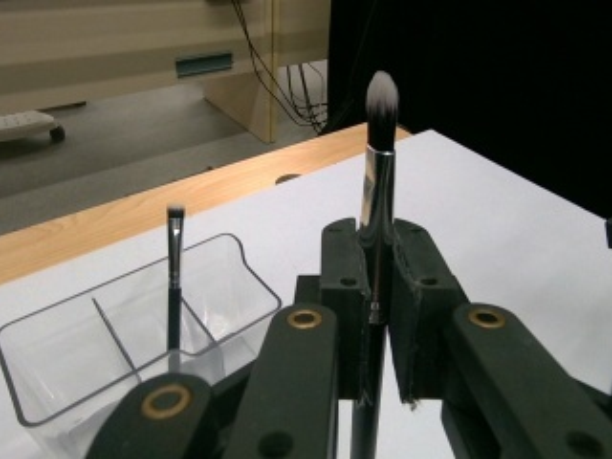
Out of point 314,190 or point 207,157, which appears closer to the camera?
point 314,190

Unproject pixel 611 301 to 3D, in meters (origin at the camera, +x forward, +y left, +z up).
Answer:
(0.375, -0.289, -0.068)

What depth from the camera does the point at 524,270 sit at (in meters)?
0.402

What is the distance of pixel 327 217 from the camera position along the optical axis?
44.9 cm

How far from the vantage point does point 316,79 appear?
1.987 metres

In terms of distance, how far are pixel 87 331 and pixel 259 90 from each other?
164.3 centimetres

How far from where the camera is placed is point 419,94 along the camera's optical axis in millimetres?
1433

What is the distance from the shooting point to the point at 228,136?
6.095ft

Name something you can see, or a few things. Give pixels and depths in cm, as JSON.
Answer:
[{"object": "smaller brush", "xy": [176, 266], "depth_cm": 24.0}, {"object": "organizer", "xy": [240, 274], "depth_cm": 27.1}]

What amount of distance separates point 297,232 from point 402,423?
21.1 cm

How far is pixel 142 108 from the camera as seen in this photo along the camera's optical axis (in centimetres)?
200.8

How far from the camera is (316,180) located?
19.78 inches

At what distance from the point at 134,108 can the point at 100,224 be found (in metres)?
1.756

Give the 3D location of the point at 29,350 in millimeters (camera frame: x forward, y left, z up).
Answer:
(211, 136, -60)

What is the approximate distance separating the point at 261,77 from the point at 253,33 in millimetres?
182

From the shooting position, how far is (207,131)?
188.3 centimetres

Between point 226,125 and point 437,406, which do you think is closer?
point 437,406

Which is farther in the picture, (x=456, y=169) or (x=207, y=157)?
(x=207, y=157)
